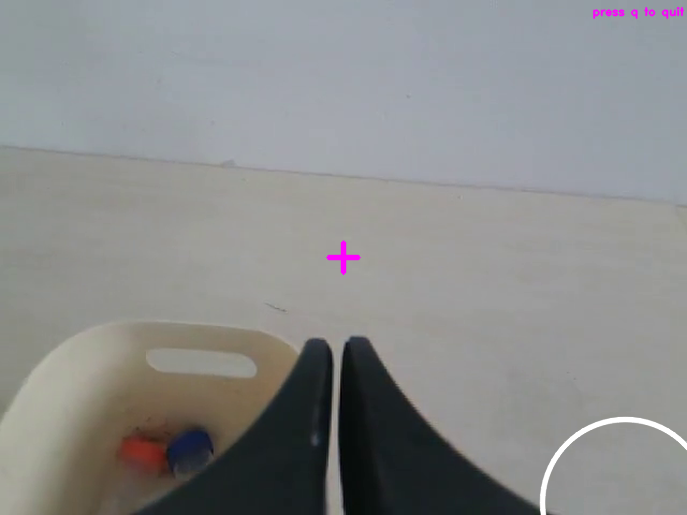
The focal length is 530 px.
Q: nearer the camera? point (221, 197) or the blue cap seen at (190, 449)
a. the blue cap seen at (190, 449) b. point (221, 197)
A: a
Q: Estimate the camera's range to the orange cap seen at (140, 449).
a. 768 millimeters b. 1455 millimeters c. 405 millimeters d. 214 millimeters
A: c
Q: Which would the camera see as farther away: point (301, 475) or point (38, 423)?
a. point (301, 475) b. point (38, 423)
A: b
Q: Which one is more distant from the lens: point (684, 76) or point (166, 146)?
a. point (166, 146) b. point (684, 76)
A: a
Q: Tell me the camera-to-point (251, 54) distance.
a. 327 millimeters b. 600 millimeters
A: b
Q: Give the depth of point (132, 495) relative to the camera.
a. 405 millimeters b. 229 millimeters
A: a
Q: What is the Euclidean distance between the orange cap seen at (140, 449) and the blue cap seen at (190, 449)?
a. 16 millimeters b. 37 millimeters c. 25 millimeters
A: b
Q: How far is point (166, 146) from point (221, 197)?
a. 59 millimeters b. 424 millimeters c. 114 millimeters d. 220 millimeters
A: c
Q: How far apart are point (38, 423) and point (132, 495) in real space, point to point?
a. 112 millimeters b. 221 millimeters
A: a
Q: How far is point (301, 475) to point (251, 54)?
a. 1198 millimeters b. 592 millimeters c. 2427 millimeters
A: b
